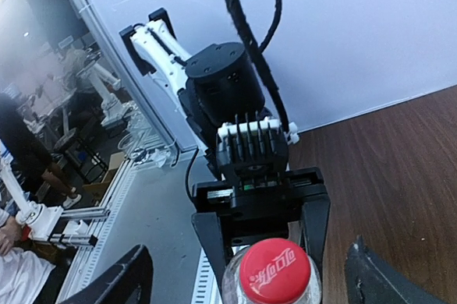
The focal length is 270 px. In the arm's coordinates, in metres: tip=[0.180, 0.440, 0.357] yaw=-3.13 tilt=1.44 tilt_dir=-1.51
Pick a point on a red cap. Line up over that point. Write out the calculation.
Red cap: at (274, 268)
Spot straight below the gripper: (251, 265)
Offset right in the picture ≈ 0.009 m
Offset up in the picture ≈ -0.002 m
Picture right, in the arm's axes = (cos(yaw), sin(yaw)) = (cos(-3.13), sin(-3.13)) = (-1.000, -0.012)
Picture up, in the arm's axes = (-sin(yaw), cos(yaw)) = (0.012, -1.000)
Move = offset right · picture right + offset up · picture up = 0.009 · (-1.000, -0.012) + (-0.002) · (0.012, -1.000) = (-0.009, 0.002) m
New position = tip + move = (0.180, 0.440) + (-0.009, 0.002) = (0.171, 0.442) m
Distance to move = √((-0.009)² + 0.002²) = 0.009 m
Lined up to begin with (within 0.02 m)? 0.009 < 0.02, so yes
